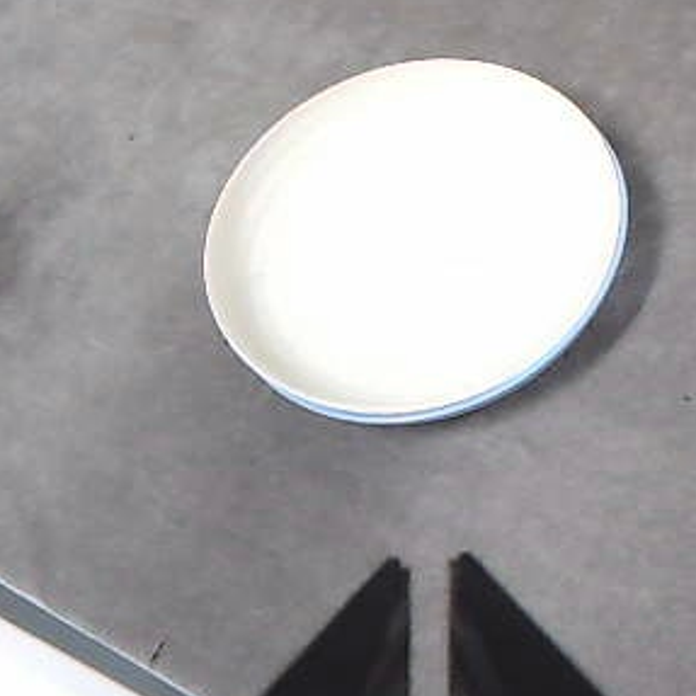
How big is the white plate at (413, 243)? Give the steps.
Real size ≈ 19.6 cm
Opposite edges: (271, 384), (561, 94)
Size in the image = √((561 - 271)² + (384 - 94)²) = 410 px
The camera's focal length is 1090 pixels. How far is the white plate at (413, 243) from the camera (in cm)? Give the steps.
Distance from the camera = focal length × real size / size in the image = 1090 × 19.6 / 410 = 52.1 cm
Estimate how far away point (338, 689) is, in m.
0.09
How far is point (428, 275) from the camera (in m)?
0.52
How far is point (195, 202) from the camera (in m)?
0.61
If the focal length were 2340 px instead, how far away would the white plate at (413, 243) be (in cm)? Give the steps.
Distance from the camera = focal length × real size / size in the image = 2340 × 19.6 / 410 = 111.9 cm
